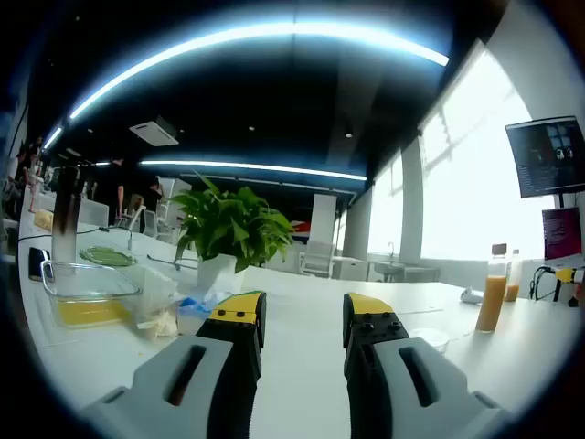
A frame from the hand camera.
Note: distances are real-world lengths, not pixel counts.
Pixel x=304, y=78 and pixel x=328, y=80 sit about 0.30 meters from each other.
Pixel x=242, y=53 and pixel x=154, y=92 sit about 1.62 meters from each other.
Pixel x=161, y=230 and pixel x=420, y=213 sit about 4.02 meters from each other.
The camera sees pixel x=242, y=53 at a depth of 1.65 meters.
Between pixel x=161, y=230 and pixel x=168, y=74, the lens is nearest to pixel x=168, y=74.
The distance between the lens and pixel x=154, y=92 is 1.96 meters.
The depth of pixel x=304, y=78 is 2.03 meters.
